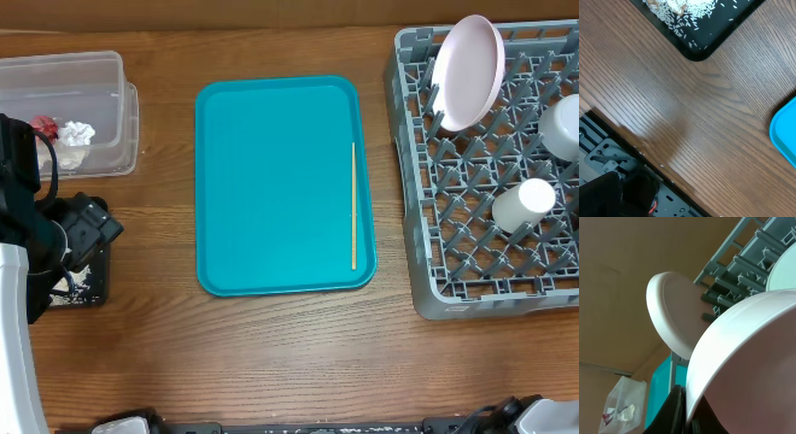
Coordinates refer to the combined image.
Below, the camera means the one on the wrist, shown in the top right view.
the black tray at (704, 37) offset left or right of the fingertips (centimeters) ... 2.1 left
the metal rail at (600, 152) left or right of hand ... left
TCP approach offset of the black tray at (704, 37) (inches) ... 10.1
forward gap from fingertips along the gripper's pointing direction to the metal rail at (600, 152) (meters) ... 0.200
